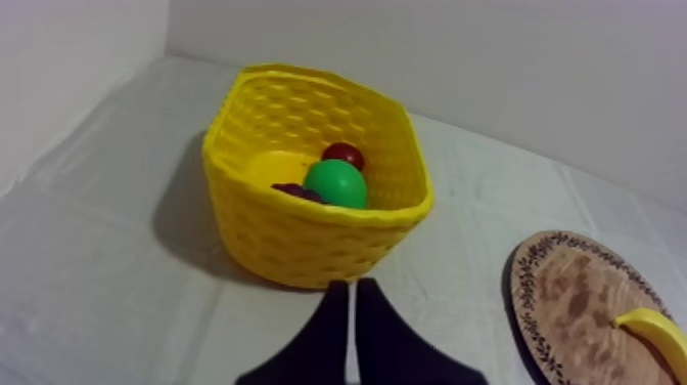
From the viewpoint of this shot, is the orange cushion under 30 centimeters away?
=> Not visible
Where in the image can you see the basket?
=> (307, 236)
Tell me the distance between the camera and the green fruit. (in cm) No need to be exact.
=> 36
